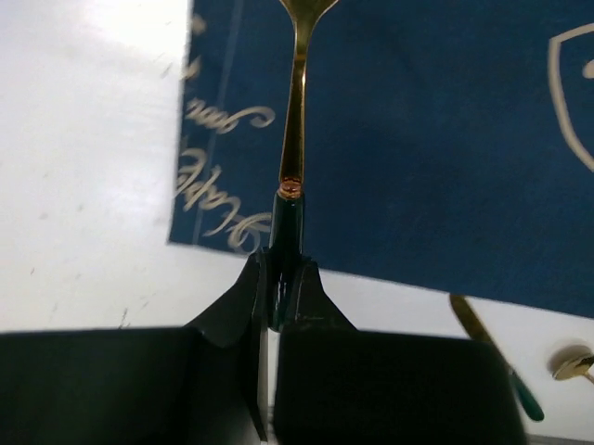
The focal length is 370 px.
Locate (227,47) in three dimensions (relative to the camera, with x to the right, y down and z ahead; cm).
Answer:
(-3.9, -10.0, 20.4)

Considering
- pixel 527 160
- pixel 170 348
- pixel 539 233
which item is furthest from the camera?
pixel 539 233

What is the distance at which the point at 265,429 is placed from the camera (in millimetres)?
98

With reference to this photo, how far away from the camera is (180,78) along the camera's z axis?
8.36 inches

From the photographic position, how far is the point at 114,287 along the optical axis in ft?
0.901

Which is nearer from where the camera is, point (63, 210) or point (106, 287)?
point (63, 210)

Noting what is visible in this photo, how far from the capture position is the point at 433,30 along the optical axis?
8.10 inches

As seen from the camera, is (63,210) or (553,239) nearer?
(63,210)

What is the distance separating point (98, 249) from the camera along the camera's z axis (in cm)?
26.0

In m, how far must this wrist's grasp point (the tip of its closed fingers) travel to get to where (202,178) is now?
0.111

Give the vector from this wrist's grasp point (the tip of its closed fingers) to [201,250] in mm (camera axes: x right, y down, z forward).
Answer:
(-63, 1, 114)

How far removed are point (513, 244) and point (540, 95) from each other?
0.349 feet

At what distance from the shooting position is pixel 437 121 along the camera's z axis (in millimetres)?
228

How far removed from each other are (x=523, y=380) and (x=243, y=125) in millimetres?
345

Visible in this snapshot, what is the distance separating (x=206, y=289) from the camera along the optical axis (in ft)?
0.914

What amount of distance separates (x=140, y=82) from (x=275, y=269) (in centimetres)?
15.1

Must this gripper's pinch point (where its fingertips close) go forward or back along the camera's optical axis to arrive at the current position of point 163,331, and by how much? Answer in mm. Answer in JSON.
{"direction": "back", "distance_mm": 113}

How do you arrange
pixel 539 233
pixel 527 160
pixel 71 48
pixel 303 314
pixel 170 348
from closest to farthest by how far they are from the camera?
pixel 170 348 < pixel 303 314 < pixel 71 48 < pixel 527 160 < pixel 539 233

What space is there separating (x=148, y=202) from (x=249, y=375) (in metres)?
0.204

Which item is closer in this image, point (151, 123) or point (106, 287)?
point (151, 123)

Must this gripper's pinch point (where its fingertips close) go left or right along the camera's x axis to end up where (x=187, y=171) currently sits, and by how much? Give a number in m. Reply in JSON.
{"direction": "left", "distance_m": 0.063}

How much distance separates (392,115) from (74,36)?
0.188 meters

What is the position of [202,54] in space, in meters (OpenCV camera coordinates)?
(-0.053, -0.097, 0.205)

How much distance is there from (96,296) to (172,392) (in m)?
0.280

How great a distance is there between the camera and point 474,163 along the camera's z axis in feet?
0.791

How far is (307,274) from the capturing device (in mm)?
121

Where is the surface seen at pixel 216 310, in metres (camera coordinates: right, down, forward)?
(-0.020, 0.021, 0.091)
